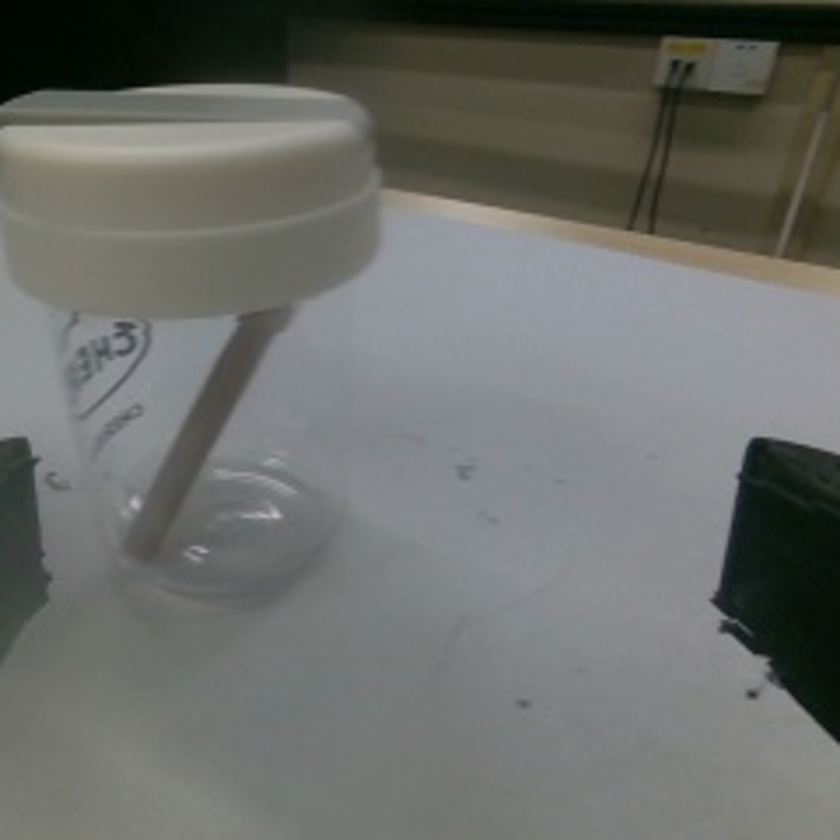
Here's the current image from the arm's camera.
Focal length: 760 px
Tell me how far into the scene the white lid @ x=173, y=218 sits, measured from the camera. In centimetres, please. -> The camera is 13.2 centimetres from the white lid @ x=173, y=218.
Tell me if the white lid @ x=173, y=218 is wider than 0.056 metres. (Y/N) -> N
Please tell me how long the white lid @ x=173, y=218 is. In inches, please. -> Roughly 2.9 inches.
